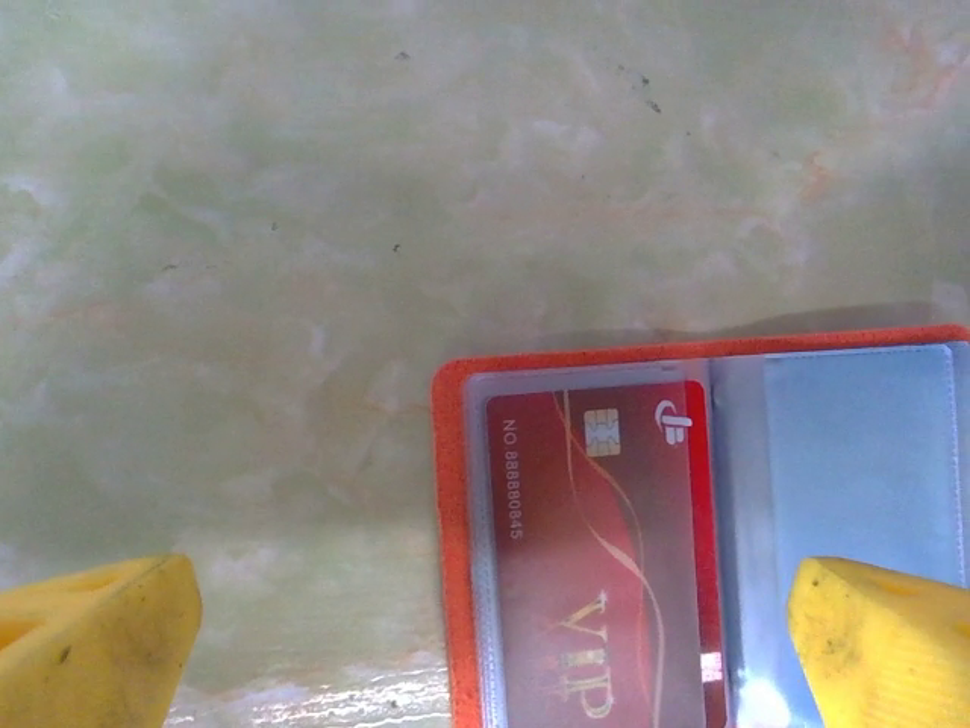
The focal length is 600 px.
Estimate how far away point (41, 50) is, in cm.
13.1
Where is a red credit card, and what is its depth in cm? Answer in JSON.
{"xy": [597, 470], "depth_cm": 14.0}
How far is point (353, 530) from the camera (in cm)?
14.0
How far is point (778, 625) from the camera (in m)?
0.148
